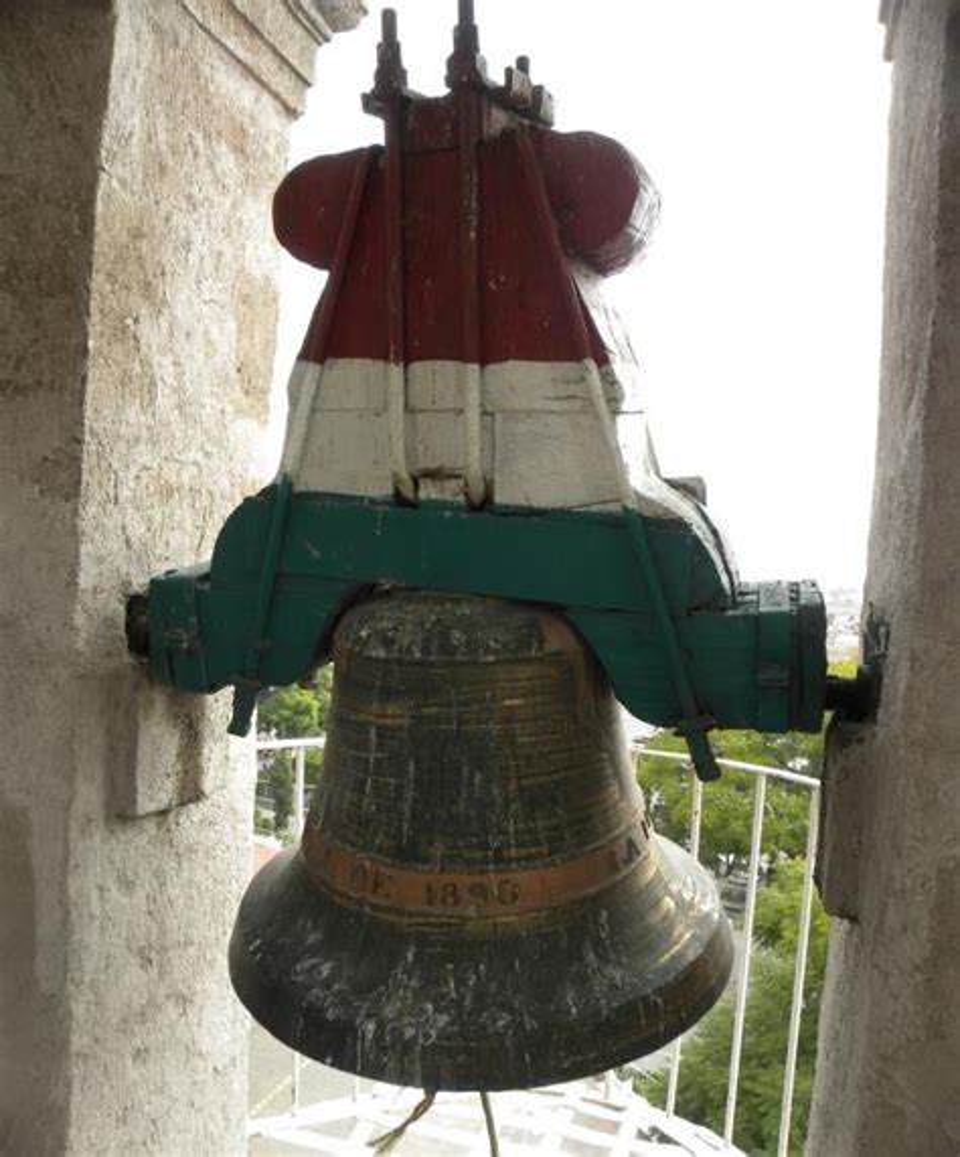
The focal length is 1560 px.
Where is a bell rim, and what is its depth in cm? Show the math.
Pixel: (404, 941)
Edge pixels: (233, 985), (728, 977)
Size in pixels = sqrt((728 - 233)^2 + (985 - 977)^2) = 495 px
True size ≈ 82.3 cm
Distance from the camera = focal length * true size / size in pixels = 1560 * 82.3 / 495 = 259.4 cm
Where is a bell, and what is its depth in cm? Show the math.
Pixel: (474, 868)
Edge pixels: (426, 592), (511, 1087)
Size in pixels = sqrt((511 - 426)^2 + (1087 - 592)^2) = 502 px
True size ≈ 84.6 cm
Distance from the camera = focal length * true size / size in pixels = 1560 * 84.6 / 502 = 262.9 cm
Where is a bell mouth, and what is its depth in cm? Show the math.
Pixel: (483, 979)
Edge pixels: (235, 987), (730, 971)
Size in pixels = sqrt((730 - 235)^2 + (987 - 971)^2) = 495 px
True size ≈ 81.2 cm
Distance from the camera = focal length * true size / size in pixels = 1560 * 81.2 / 495 = 255.9 cm
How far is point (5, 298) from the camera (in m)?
3.081
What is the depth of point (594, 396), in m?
2.672
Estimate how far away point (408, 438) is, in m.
2.793
